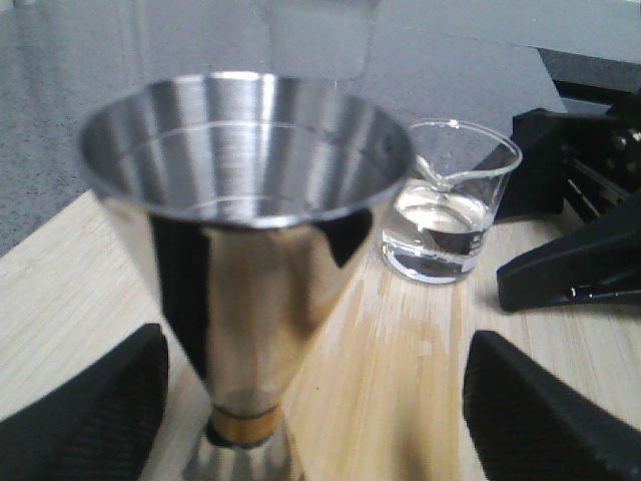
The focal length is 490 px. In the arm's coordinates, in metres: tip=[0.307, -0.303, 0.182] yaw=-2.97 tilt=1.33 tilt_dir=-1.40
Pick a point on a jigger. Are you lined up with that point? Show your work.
Jigger: pixel (245, 185)
Spot straight below the gripper: (319, 360)
Gap right in the picture ~ -0.017 m
Gap up in the picture ~ 0.002 m
Picture right, in the arm's axes = (cos(yaw), sin(yaw)) = (cos(-2.97), sin(-2.97)) = (-0.985, -0.171)
Picture up, in the arm's axes = (-sin(yaw), cos(yaw)) = (0.171, -0.985)
Move = gap right * picture right + gap up * picture up = -0.017 * (-0.985, -0.171) + 0.002 * (0.171, -0.985) = (0.017, 0.001) m
Target = tip + move = (0.307, -0.303) + (0.017, 0.001) = (0.324, -0.302) m
Length of the move = sqrt(0.017**2 + 0.001**2) = 0.017 m
Lined up (within 0.02 m)? 0.017 < 0.02, so yes
